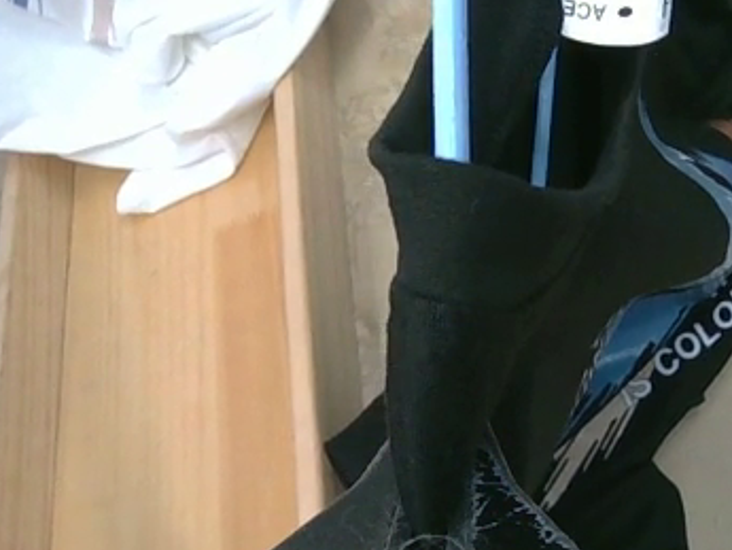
Q1. Who is nearer to the camera, point (242, 86) or point (102, 200)?
A1. point (242, 86)

Q2. Depth reading at point (463, 413)? (Unit: centimeters) A rough figure will do. Digits only.
A2. 10

Q3. If you measured straight from point (601, 18) to point (459, 183) with a ruler, what would you get? (Unit: centimeters) A rough figure will do. Digits only.
A3. 7

Q4. In terms of depth, which comes first from the camera: point (601, 18) or point (370, 11)?
A4. point (601, 18)

Q5. What distance separates point (32, 145) from the camera? (Unit: centimeters) A rough figure will do. Digits only.
A5. 61

Q6. What depth does the camera see point (459, 183) at? (Unit: centimeters) A rough figure will do. Digits only.
A6. 10

Q7. Any idea how far point (370, 11) is from point (242, 86)? (Unit: centimeters) A rough figure will do. Digits only.
A7. 12

